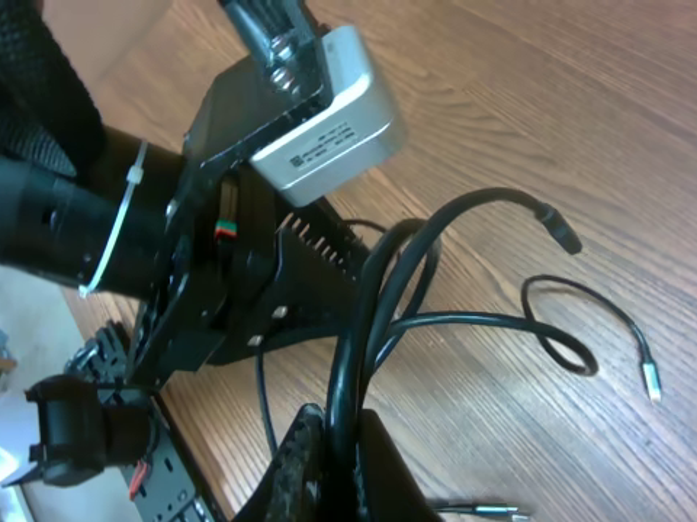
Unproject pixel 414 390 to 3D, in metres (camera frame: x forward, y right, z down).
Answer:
(0.447, 0.063, 0.123)

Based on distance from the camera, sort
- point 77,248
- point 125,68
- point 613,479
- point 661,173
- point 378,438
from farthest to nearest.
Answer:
point 125,68
point 661,173
point 613,479
point 77,248
point 378,438

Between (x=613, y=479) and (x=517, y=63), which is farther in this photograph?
(x=517, y=63)

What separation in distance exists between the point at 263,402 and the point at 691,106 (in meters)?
0.507

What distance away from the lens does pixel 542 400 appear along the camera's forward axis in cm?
40.4

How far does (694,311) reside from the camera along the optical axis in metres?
0.382

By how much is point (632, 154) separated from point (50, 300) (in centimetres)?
214.2

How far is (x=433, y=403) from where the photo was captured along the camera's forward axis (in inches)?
17.20

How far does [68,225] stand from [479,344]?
0.366 m

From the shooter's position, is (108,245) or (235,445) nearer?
(108,245)

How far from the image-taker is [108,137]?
16.1 cm

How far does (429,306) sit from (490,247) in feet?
0.273

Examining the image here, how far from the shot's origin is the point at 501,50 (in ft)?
1.703

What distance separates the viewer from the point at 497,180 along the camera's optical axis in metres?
0.477

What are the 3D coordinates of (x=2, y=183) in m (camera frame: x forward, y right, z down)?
(0.142, -0.105, -0.023)

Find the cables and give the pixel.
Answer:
(378,296)

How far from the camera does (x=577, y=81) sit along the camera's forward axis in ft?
1.562

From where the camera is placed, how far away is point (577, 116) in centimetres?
46.5
